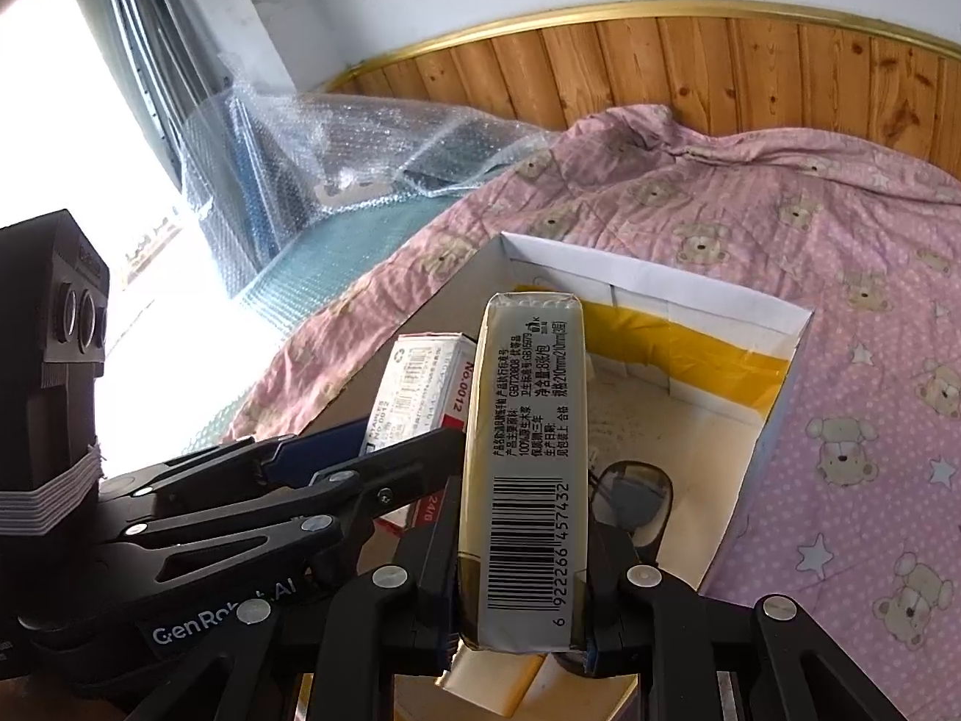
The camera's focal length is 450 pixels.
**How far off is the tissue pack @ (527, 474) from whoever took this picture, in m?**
0.084 m.

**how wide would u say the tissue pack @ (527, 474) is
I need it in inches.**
0.9 in.

